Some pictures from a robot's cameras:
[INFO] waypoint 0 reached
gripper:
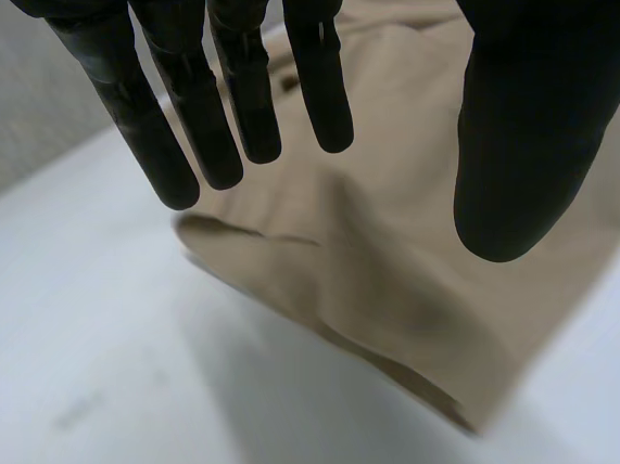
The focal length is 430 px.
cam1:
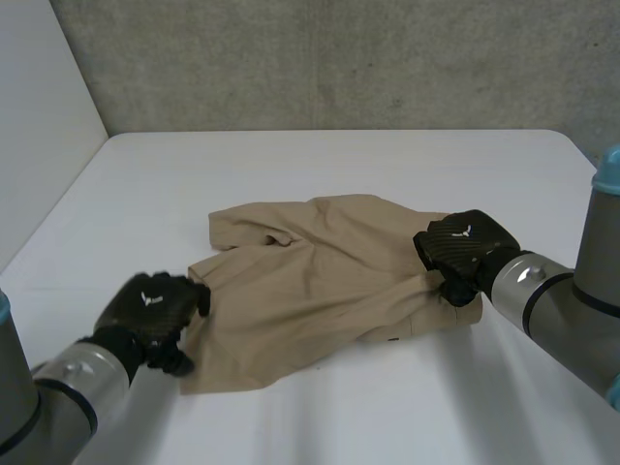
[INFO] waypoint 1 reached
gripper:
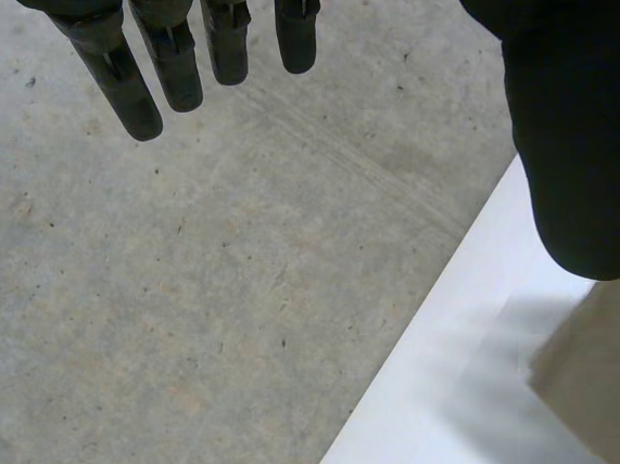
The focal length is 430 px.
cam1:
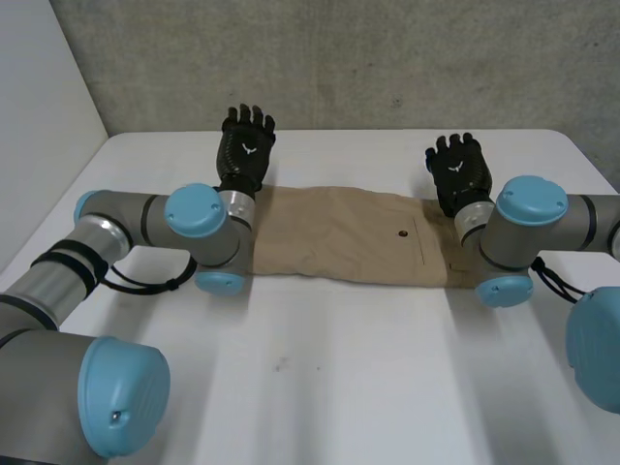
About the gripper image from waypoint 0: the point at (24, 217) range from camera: 53.1 cm
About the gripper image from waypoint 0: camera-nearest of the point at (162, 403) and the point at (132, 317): The point at (162, 403)
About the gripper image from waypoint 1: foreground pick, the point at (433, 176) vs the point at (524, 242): The point at (524, 242)
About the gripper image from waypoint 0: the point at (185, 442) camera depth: 19.3 cm
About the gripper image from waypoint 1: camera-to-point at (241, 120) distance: 47.3 cm
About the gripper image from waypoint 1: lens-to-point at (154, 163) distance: 46.3 cm
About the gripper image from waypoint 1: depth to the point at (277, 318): 45.3 cm
